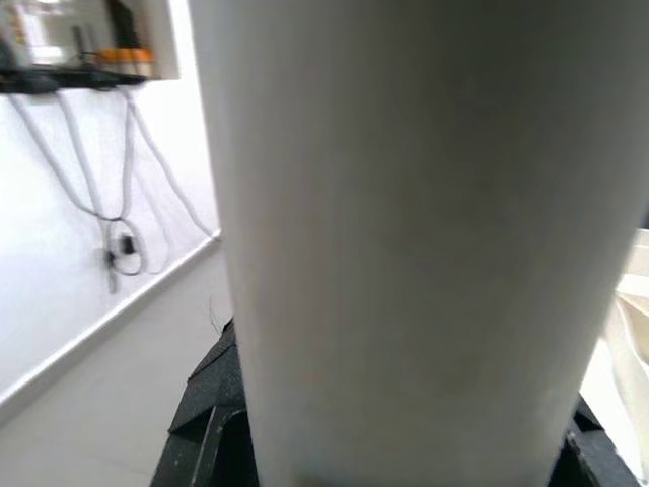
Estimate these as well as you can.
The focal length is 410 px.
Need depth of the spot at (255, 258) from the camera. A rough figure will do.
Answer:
0.06 meters.
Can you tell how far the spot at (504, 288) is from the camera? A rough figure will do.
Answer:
0.06 meters.
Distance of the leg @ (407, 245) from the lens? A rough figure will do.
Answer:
0.06 meters.
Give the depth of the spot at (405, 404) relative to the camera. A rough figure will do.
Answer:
0.06 meters.
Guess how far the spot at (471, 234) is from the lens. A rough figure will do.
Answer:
0.05 meters.
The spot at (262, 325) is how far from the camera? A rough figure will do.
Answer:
0.06 meters.
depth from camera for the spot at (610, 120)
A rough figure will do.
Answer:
0.05 meters.
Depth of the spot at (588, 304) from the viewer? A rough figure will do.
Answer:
0.06 meters.
